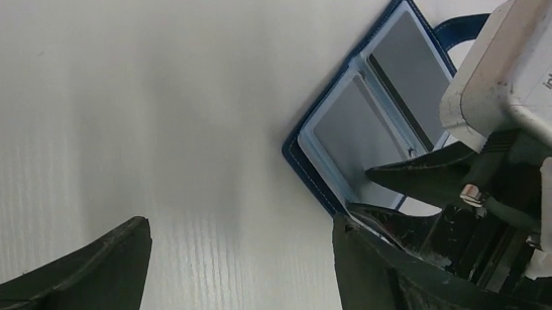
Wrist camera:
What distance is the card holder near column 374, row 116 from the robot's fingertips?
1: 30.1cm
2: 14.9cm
2
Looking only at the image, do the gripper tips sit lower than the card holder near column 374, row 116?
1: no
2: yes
2
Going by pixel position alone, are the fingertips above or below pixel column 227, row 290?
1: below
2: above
2
